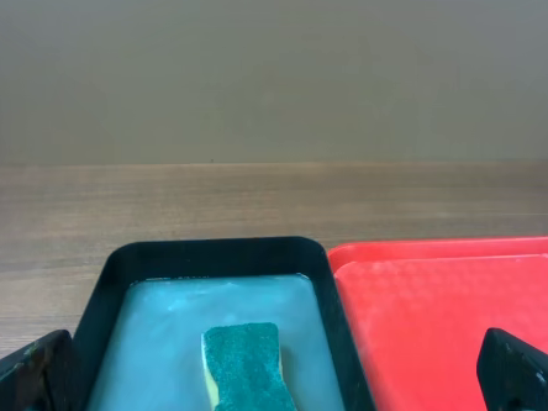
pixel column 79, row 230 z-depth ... 17.9 inches.
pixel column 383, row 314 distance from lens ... 13.3 inches.
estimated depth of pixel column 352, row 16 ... 21.2 inches.
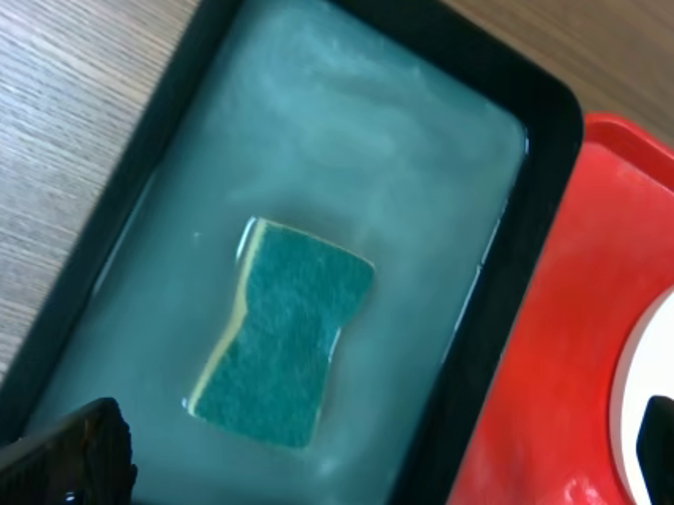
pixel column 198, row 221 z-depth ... 9.6 inches.
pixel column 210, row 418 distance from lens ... 8.7 inches.
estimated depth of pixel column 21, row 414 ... 8.5 inches.
